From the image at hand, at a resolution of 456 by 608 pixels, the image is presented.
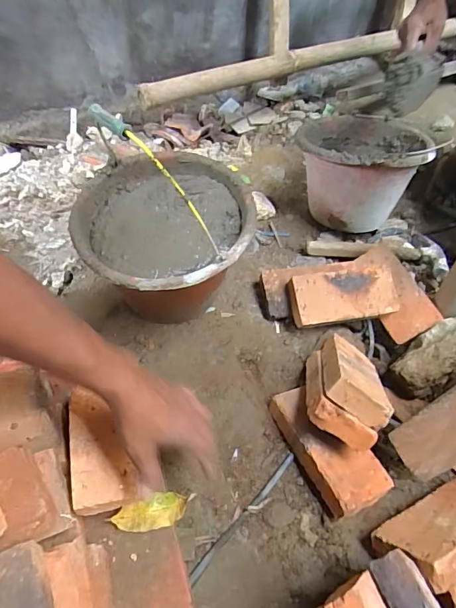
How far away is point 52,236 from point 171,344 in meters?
0.429

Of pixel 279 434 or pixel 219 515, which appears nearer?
pixel 219 515

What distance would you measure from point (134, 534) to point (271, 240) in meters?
0.672

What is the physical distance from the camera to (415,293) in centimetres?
82.1

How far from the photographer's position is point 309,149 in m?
0.860

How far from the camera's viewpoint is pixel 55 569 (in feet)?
1.404

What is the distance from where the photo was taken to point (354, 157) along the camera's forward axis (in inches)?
32.21

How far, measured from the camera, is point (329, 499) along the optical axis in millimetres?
592

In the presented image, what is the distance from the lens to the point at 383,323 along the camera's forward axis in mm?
846

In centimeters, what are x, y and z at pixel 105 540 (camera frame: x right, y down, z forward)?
(-16.3, 31.3, 54.5)

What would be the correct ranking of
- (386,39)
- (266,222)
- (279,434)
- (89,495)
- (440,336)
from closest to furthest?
1. (89,495)
2. (279,434)
3. (440,336)
4. (266,222)
5. (386,39)

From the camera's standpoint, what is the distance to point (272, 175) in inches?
45.63

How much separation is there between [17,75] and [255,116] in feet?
2.376

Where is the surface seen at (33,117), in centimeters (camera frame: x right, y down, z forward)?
(-58.2, -55.9, 123.2)

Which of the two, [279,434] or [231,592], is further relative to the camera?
[279,434]

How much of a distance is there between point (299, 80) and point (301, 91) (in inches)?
4.62

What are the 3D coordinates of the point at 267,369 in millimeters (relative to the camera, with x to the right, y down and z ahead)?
(71, 118, 745)

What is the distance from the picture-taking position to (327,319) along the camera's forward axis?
0.774 m

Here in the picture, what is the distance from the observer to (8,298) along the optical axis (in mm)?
341

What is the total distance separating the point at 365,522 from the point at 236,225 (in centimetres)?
49.3

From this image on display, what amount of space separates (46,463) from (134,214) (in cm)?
39.5

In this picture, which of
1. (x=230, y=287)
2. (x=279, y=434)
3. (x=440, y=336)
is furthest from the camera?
(x=230, y=287)

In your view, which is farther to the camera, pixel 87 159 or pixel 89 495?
pixel 87 159
